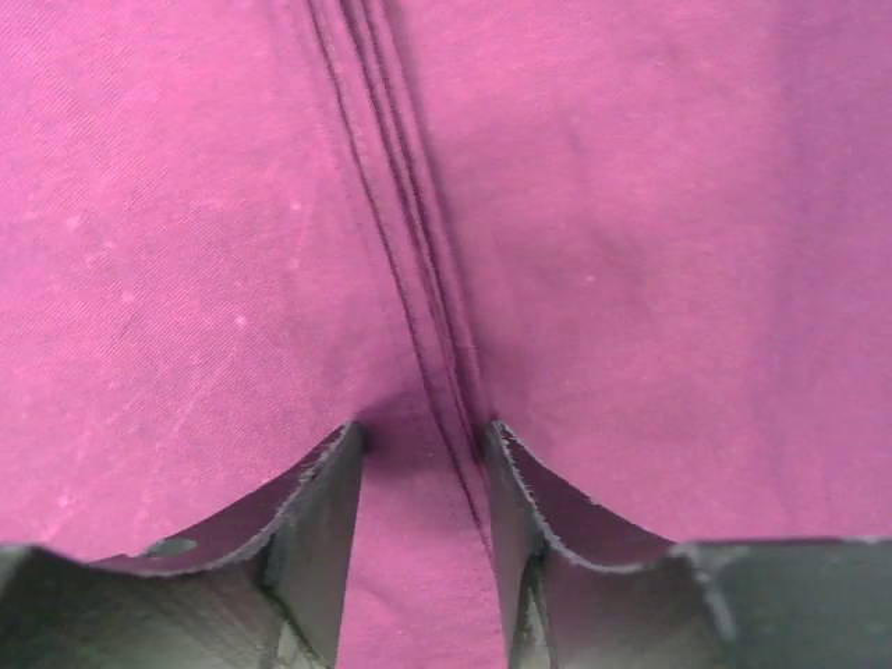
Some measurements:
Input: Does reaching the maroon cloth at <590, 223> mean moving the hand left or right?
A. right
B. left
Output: A
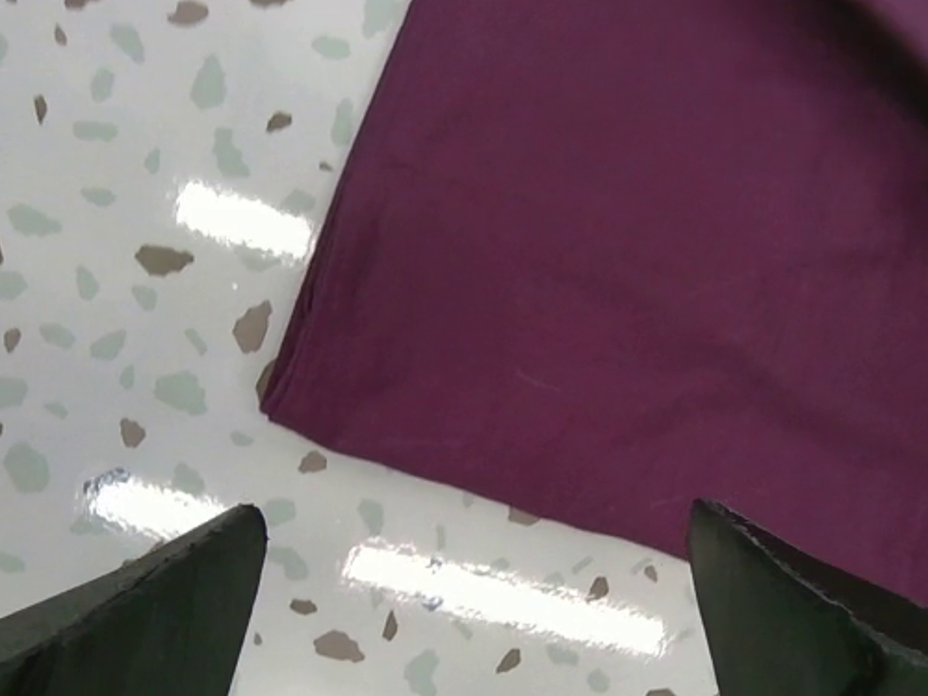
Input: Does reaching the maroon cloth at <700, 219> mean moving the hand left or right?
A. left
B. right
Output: B
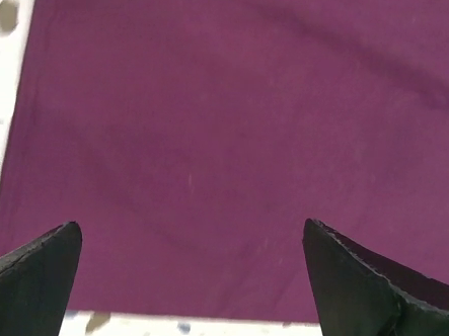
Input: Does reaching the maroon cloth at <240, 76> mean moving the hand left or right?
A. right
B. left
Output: A
